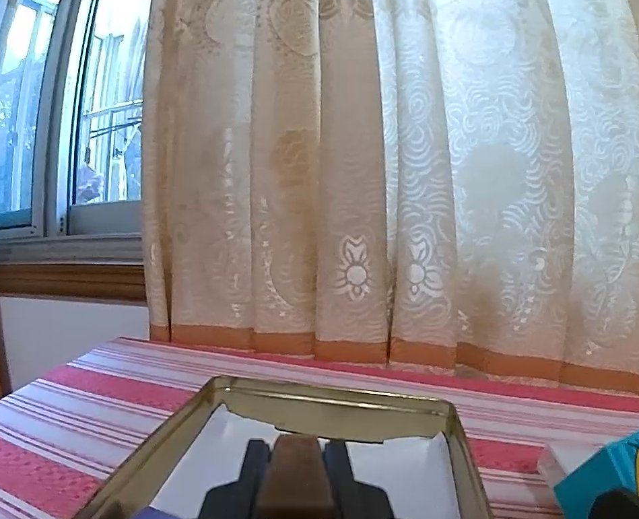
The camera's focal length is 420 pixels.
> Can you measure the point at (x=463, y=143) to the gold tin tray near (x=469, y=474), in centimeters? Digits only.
41.9
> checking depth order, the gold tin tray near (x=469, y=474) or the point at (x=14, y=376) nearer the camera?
gold tin tray near (x=469, y=474)
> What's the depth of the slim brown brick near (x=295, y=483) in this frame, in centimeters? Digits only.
8.5
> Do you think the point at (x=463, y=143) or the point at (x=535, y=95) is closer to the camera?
point at (x=535, y=95)
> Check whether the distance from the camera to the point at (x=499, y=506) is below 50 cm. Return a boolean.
true
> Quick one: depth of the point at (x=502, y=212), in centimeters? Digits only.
47.8
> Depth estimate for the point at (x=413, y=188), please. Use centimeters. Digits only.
46.3
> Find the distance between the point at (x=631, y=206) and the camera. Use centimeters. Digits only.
43.0
